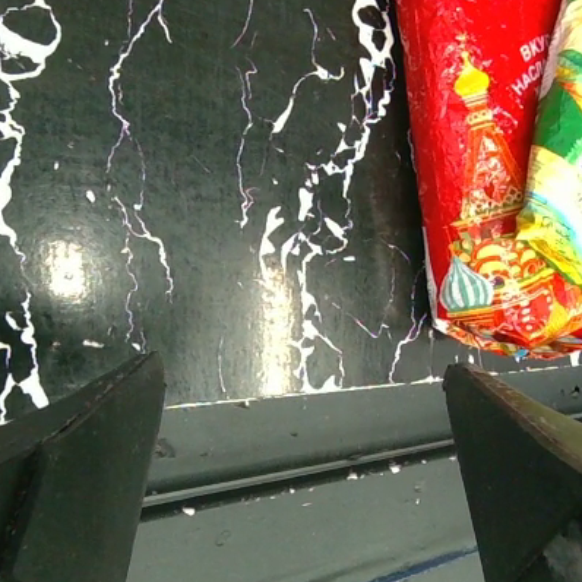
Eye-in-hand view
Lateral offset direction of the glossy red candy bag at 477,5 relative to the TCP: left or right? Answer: right
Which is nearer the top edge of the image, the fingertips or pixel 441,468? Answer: the fingertips
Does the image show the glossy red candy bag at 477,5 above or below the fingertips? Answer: above
